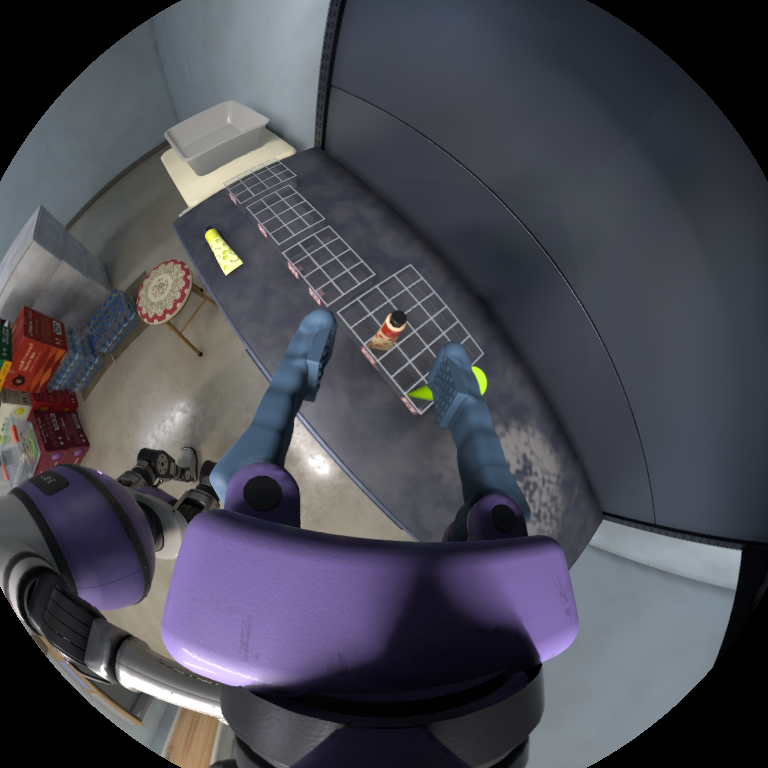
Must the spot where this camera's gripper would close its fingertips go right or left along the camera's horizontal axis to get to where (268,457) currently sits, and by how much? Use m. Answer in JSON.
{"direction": "left", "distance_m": 0.031}

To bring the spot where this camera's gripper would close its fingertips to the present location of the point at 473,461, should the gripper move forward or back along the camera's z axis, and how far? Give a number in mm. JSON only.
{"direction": "back", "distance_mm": 48}

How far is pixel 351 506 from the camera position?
1299mm

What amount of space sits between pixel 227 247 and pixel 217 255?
0.070 ft

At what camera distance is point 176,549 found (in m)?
0.49

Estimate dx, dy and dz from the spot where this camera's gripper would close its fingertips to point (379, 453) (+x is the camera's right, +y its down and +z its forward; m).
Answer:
(-0.007, 0.118, 0.235)

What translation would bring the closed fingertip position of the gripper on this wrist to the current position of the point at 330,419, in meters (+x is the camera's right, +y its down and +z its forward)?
(-0.076, 0.067, 0.226)

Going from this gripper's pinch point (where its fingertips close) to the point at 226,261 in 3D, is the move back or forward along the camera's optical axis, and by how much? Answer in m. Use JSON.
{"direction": "forward", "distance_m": 0.206}

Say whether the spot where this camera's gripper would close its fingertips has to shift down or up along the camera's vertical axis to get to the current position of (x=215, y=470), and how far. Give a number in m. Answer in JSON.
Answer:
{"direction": "down", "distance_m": 0.039}

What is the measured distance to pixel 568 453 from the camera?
1.487ft

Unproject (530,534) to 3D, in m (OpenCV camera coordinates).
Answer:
(0.298, 0.306, 0.413)

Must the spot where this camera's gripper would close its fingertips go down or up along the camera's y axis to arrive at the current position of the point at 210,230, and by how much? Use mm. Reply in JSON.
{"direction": "up", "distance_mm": 245}

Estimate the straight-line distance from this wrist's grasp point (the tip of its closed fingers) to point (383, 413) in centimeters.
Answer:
25.1

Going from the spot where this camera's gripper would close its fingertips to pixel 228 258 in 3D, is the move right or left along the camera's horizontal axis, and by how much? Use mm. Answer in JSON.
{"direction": "left", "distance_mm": 255}

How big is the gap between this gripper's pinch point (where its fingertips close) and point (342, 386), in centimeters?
24.3

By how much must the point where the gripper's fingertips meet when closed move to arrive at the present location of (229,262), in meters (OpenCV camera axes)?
(-0.252, -0.180, 0.208)

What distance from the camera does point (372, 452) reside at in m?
0.37

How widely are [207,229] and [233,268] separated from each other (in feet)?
0.34

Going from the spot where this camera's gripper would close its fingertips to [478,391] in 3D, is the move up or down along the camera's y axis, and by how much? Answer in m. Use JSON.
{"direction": "down", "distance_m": 0.021}

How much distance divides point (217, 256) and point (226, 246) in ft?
0.07
